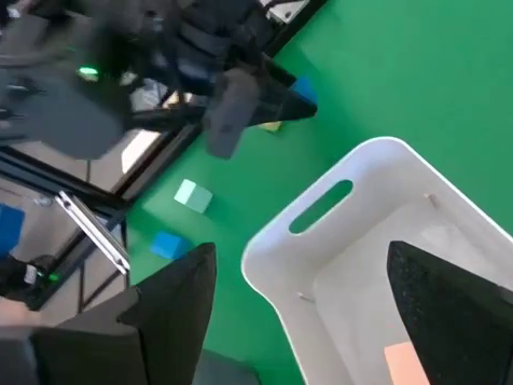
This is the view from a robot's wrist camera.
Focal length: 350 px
[request] Quick check: is the pale mint block near <192, 195> left or right of the hand in the frame?
[reply] Left.
[request] Gripper fixed: must the blue block near <170, 246> move left to align with it? Reply YES or NO.
[reply] NO.
